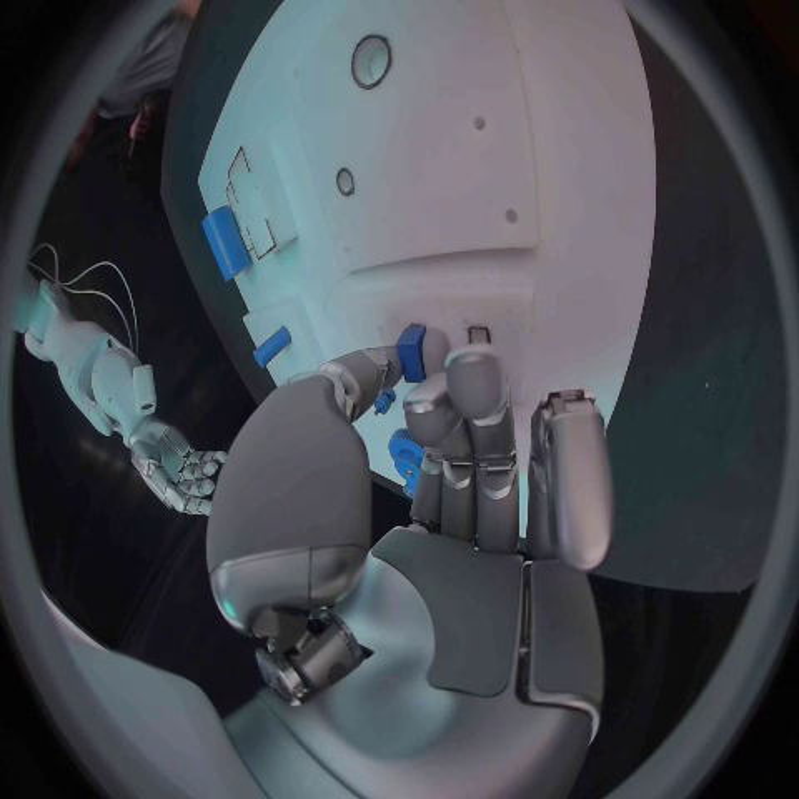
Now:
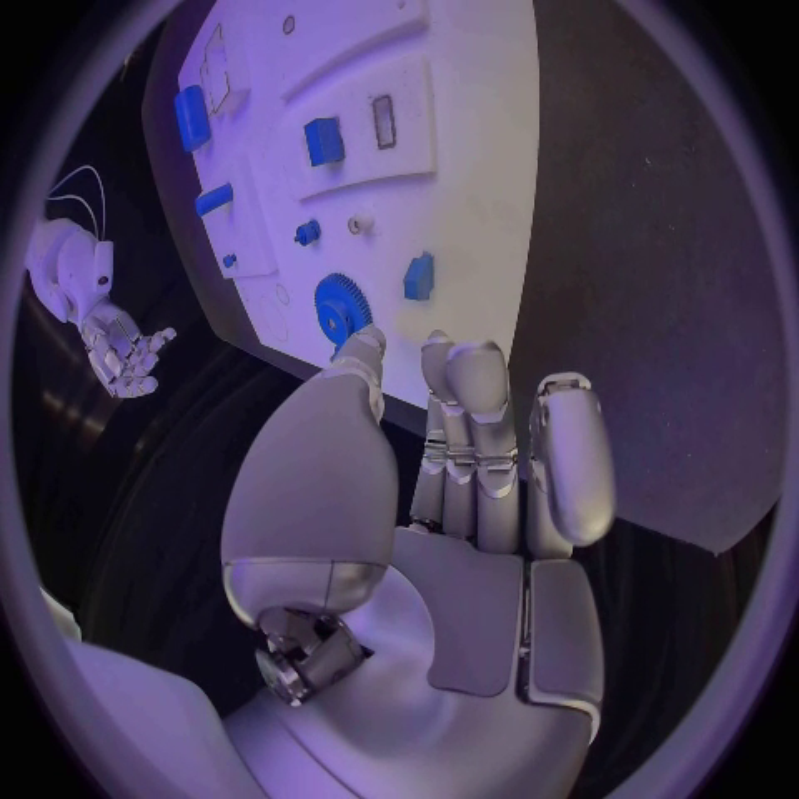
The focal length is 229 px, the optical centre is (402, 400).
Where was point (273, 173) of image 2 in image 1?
[338, 333]
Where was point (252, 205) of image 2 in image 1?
[314, 354]
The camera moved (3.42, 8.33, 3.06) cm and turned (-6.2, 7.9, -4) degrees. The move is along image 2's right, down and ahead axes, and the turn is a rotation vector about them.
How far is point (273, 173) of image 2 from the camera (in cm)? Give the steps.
Same point in image 1: (338, 333)
Lens distortion: too large to triangulate
Estimated depth ≈ 13.5 cm
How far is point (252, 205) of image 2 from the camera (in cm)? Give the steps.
Same point in image 1: (314, 354)
Lens distortion: too large to triangulate
Estimated depth ≈ 15.5 cm
